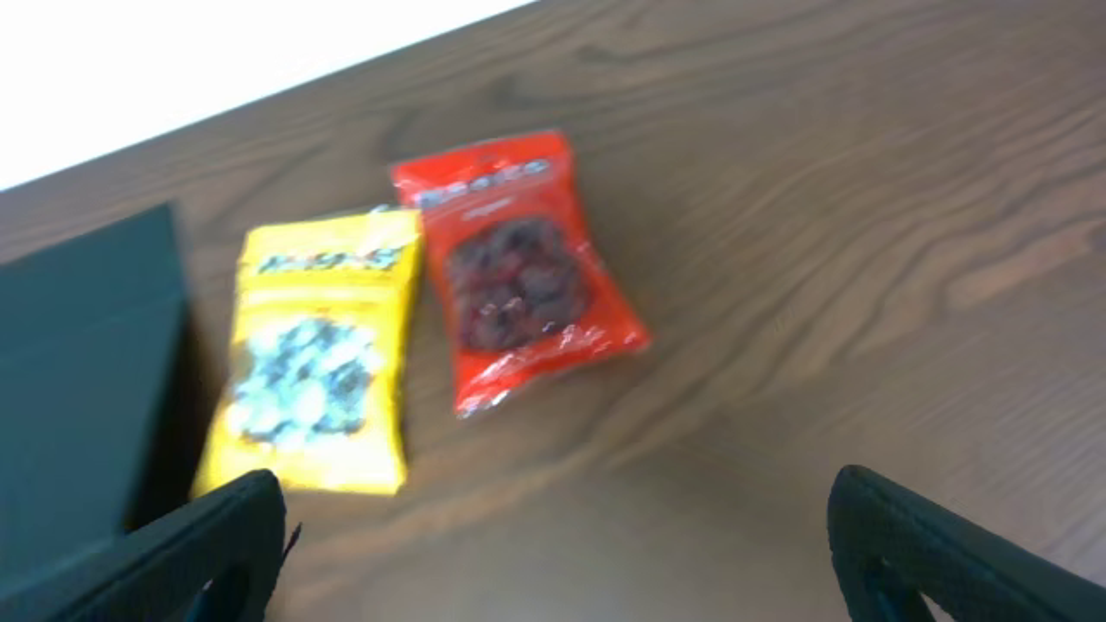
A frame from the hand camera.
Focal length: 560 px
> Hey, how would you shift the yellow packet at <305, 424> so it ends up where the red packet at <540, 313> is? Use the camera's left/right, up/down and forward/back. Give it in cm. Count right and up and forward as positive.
(12.6, 5.9, 1.3)
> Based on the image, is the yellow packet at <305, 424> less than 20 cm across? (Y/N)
Y
